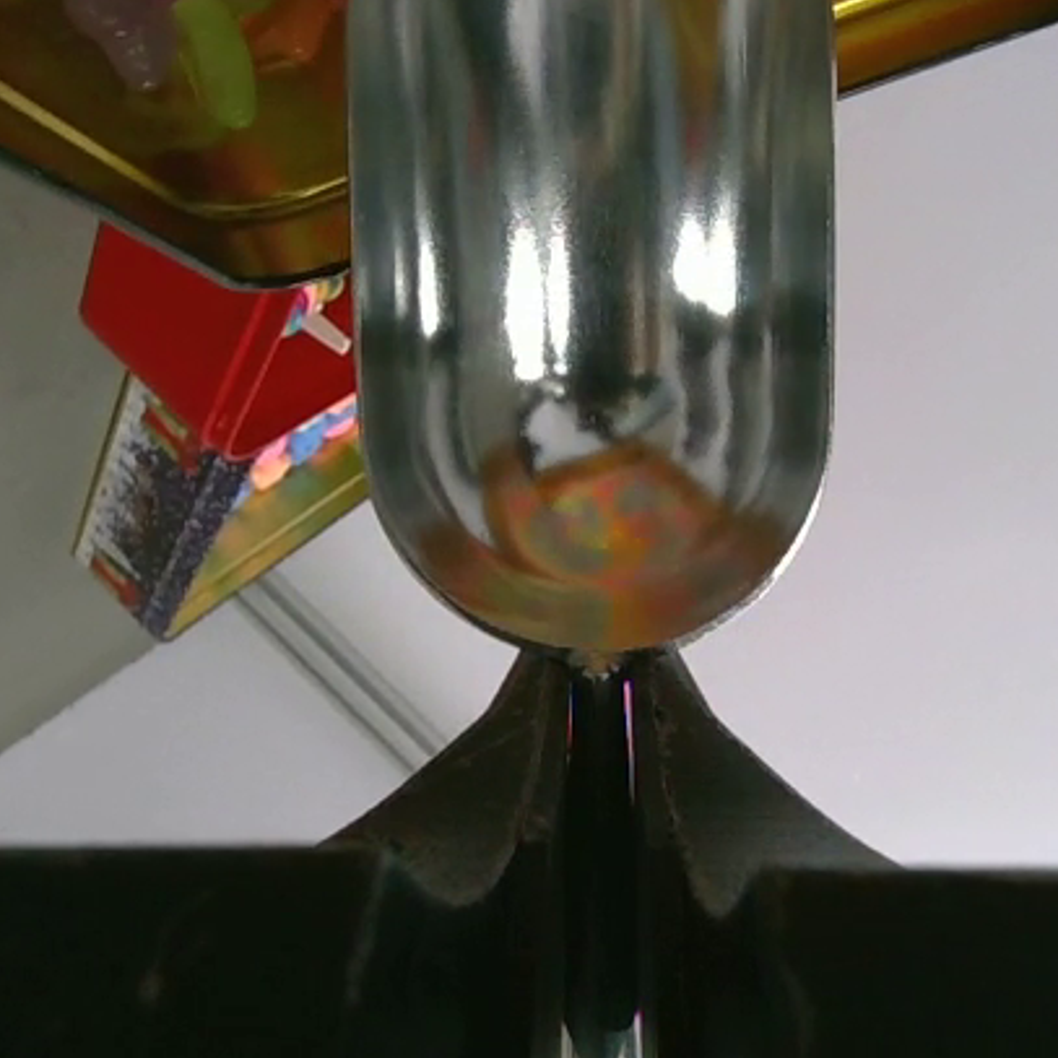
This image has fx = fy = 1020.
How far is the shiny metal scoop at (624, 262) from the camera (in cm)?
12.0
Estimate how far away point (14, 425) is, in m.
0.322
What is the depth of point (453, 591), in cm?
12.4
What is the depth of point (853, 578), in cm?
57.9
